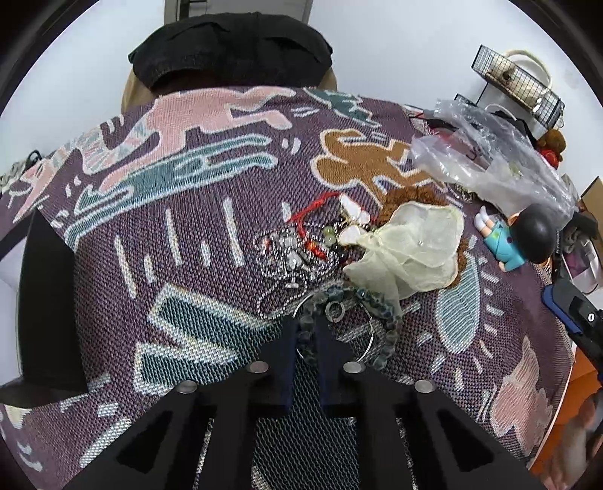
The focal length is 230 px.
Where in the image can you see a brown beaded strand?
(400, 198)

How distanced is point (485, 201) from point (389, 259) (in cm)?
24.8

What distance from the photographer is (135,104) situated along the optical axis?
287mm

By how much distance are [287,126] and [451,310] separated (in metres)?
0.263

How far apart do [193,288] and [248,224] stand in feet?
0.199

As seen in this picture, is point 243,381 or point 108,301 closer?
point 243,381

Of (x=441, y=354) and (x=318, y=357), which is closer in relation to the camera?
(x=318, y=357)

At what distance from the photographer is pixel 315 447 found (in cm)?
9.7

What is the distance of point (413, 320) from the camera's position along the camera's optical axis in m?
0.147

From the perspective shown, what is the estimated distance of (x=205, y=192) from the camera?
17.3 centimetres

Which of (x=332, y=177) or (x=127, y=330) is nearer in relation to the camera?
(x=127, y=330)

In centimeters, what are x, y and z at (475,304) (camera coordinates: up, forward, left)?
(-3.7, 16.1, -15.2)

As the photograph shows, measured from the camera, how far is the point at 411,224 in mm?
134

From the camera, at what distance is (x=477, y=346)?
0.465ft

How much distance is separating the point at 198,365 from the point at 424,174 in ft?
0.982

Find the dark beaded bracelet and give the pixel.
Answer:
(307, 332)

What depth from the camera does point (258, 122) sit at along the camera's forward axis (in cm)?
24.4

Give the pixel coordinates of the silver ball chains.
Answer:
(279,260)

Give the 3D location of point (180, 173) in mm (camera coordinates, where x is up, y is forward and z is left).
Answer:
(81, 180, 112)

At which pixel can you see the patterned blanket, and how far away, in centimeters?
[189, 226], 15.4 centimeters

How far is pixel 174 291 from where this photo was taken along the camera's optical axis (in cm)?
12.9
